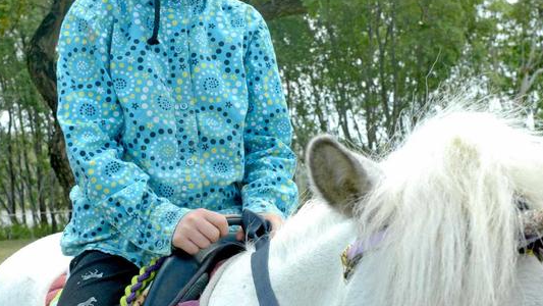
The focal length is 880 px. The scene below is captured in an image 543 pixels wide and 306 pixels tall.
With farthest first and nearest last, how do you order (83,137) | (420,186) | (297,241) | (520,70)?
1. (520,70)
2. (83,137)
3. (297,241)
4. (420,186)

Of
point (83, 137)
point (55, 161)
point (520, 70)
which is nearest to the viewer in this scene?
point (83, 137)

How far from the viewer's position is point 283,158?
2838mm

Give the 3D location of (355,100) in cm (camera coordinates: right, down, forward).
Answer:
(329, -207, 3470)

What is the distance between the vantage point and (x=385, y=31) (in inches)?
995

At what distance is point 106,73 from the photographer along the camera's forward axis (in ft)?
8.64

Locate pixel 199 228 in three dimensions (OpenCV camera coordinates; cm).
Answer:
(-19, 20, 237)

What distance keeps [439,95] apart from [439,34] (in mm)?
16894

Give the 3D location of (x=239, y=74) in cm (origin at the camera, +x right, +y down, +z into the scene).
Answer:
(-10, -24, 275)

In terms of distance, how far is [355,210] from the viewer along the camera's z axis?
1.80 metres

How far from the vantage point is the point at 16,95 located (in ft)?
128

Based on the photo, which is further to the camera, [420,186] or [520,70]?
[520,70]

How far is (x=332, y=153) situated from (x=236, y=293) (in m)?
0.64

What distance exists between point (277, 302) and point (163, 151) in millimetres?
704

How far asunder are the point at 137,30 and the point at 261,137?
0.52 m

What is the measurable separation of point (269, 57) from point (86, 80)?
0.61 meters

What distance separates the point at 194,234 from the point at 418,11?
1799 cm

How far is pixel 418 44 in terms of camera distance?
19.4m

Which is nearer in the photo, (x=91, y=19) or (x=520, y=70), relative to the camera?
(x=91, y=19)

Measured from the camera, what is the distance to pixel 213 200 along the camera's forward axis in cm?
269

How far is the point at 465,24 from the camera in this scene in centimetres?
2333

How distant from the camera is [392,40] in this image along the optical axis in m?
22.3

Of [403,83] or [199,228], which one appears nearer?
[199,228]
